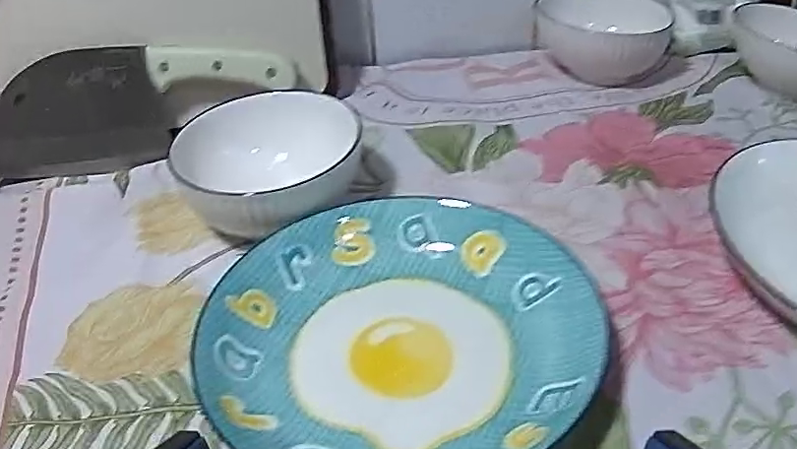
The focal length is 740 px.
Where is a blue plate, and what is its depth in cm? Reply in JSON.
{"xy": [394, 348], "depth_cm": 36.8}
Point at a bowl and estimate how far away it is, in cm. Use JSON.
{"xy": [263, 160], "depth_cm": 47.0}
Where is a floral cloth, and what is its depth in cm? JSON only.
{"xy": [88, 281], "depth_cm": 42.2}
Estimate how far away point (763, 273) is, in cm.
37.5
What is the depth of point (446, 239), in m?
0.413
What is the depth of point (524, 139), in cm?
52.5
